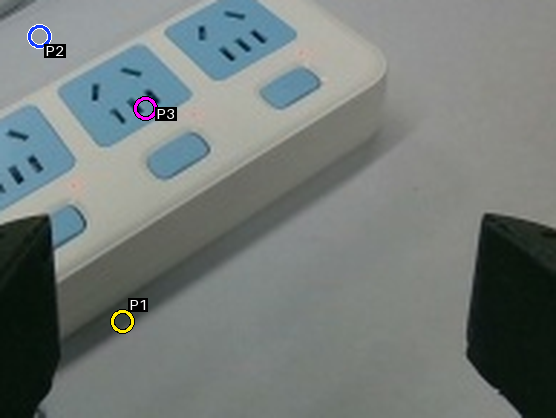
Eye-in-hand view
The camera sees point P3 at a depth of 194 mm.
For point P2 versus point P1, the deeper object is point P2.
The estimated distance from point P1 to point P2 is 146 mm.
